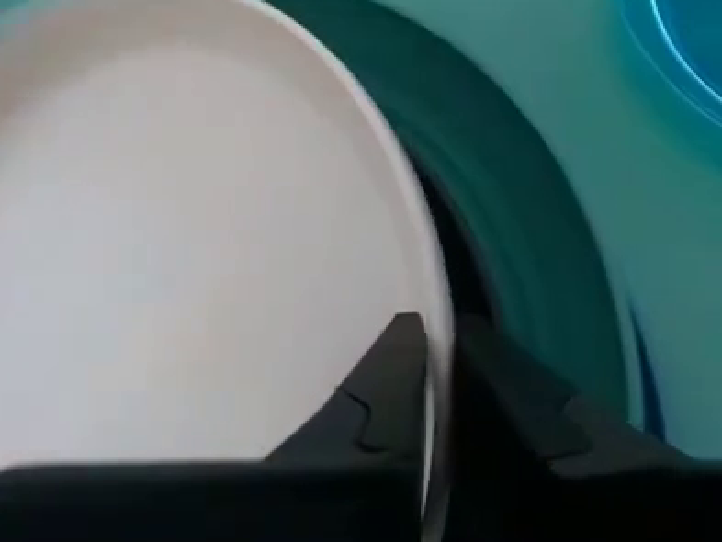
### Could you work out the distance between the dark green plate at 531,214 and the white plate at 109,252? Answer in millimeters. Answer in JSON.
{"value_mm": 97}

### How far away does the dark green plate at 531,214 sit from the point where this was shot? Answer in millimeters. Answer in JSON.
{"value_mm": 135}

### How far does the camera sit from the spot at pixel 577,101? Answer in millimeters. Answer in JSON.
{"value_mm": 181}

### Relative to the camera, is the spot at pixel 361,274 nearer than the white plate at 109,252? Answer in JSON.
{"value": true}

